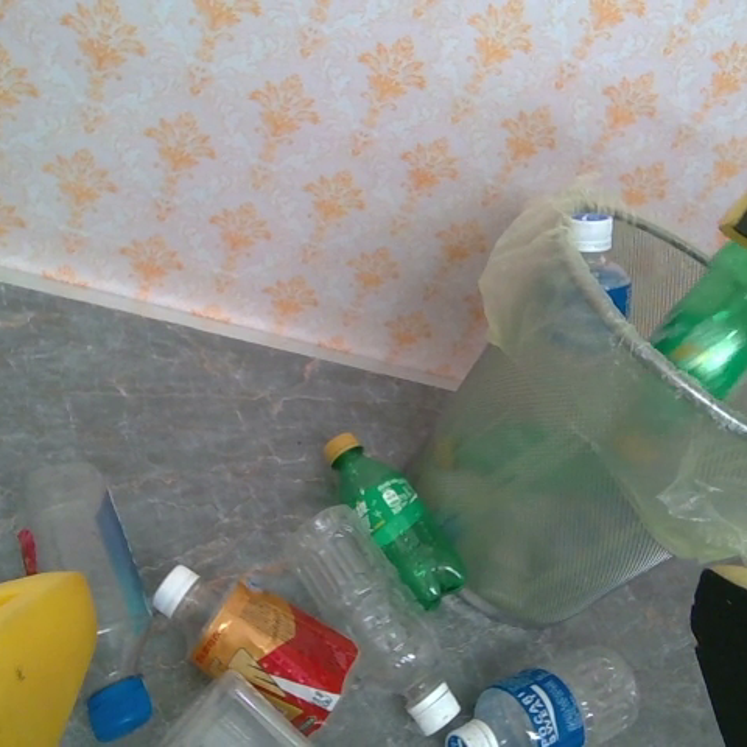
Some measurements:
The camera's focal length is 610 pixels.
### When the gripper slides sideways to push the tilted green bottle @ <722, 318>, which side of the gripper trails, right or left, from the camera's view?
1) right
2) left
2)

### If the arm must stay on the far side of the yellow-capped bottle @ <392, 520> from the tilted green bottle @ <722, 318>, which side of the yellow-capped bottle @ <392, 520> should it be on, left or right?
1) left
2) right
1)

